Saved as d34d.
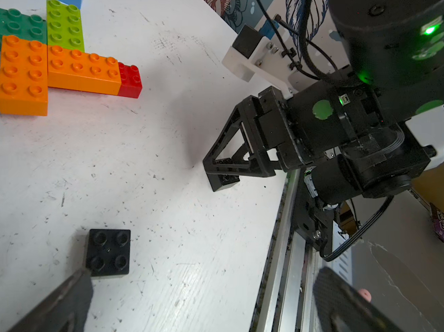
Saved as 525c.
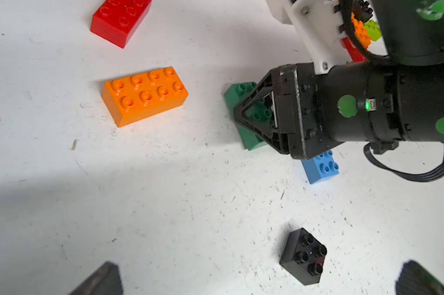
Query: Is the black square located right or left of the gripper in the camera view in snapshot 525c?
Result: Right
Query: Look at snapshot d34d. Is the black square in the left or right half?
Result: Left
